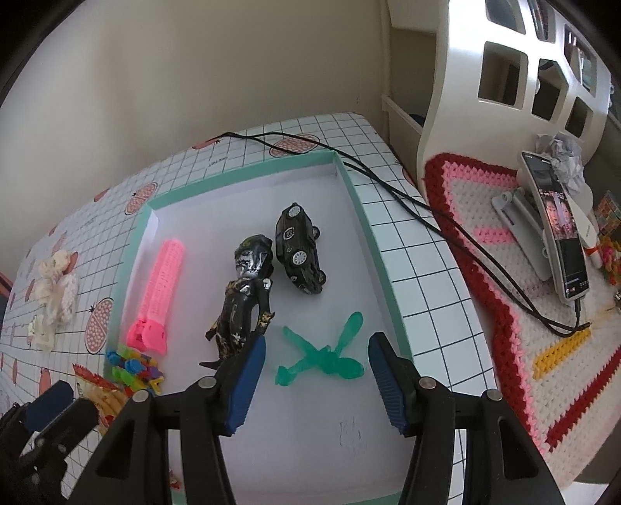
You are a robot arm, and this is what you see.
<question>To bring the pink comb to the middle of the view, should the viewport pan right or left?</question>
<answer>left</answer>
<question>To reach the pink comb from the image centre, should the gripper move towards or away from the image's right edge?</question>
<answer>away from</answer>
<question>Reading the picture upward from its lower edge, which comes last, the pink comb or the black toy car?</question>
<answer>the black toy car</answer>
